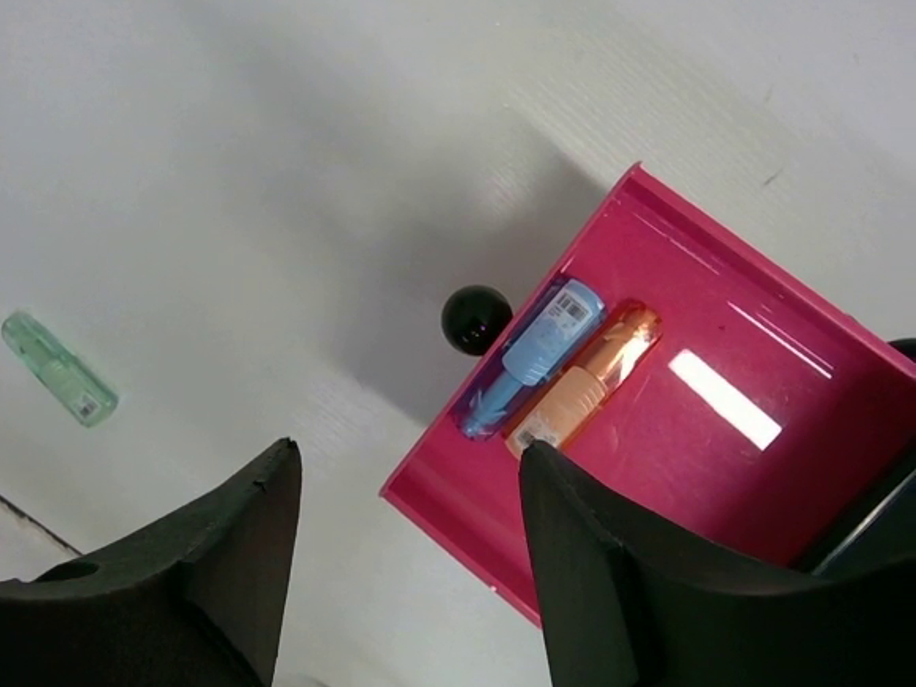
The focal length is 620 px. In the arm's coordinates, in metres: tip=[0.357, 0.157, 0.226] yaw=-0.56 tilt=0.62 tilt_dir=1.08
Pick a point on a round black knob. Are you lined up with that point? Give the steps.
Round black knob: pixel (476, 313)
Going straight down, the gripper lands at: (435, 307)
Gap right in the picture: about 0.020 m
Gap up in the picture: about 0.015 m
Picture right, in the arm's axes = (cos(yaw), sin(yaw)) = (cos(-0.56), sin(-0.56)) = (0.847, -0.531)
Picture up, in the arm's axes = (-sin(yaw), cos(yaw)) = (0.531, 0.847)
Move = gap right * picture right + gap up * picture up = 0.020 * (0.847, -0.531) + 0.015 * (0.531, 0.847) = (0.025, 0.002) m
Goal = tip + move = (0.357, 0.157) + (0.025, 0.002) = (0.382, 0.159) m
Length of the move = sqrt(0.025^2 + 0.002^2) = 0.025 m
Lined up (within 0.02 m)? 0.025 >= 0.02, so no
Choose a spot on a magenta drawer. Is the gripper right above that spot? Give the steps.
Magenta drawer: pixel (766, 408)
Going straight down, the gripper lands at: (435, 307)
Gap right in the picture: about 0.141 m
Gap up in the picture: about -0.024 m
Picture right, in the arm's axes = (cos(yaw), sin(yaw)) = (cos(-0.56), sin(-0.56)) = (0.847, -0.531)
Picture up, in the arm's axes = (-sin(yaw), cos(yaw)) = (0.531, 0.847)
Move = gap right * picture right + gap up * picture up = 0.141 * (0.847, -0.531) + (-0.024) * (0.531, 0.847) = (0.107, -0.095) m
Goal = tip + move = (0.357, 0.157) + (0.107, -0.095) = (0.464, 0.062) m
Length of the move = sqrt(0.107^2 + (-0.095)^2) = 0.143 m
Lined up (within 0.02 m)? 0.143 >= 0.02, so no
